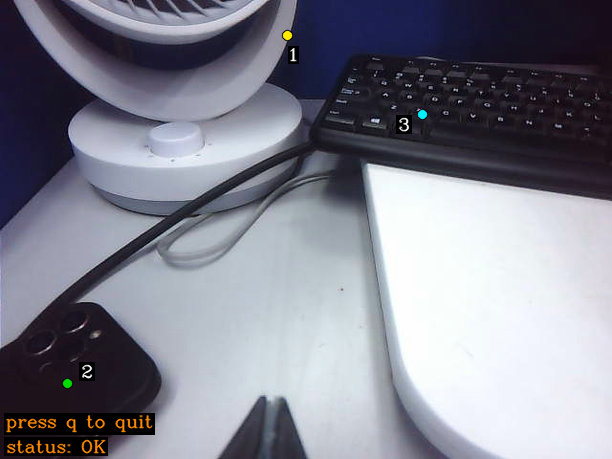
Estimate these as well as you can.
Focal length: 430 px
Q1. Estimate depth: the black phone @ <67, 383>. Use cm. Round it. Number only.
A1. 20

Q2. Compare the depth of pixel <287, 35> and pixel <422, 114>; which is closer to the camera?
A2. pixel <422, 114>

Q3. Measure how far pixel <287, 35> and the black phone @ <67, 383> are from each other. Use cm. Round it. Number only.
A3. 30

